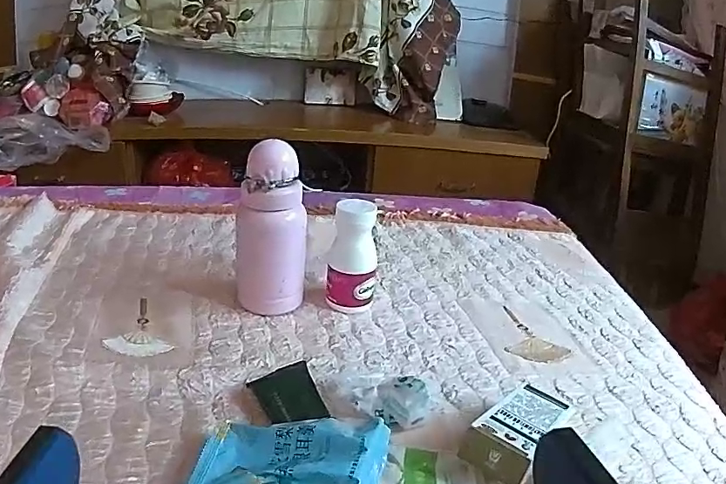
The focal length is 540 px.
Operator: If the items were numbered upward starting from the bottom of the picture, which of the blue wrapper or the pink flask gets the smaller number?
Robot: the blue wrapper
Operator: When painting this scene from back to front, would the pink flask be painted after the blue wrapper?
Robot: no
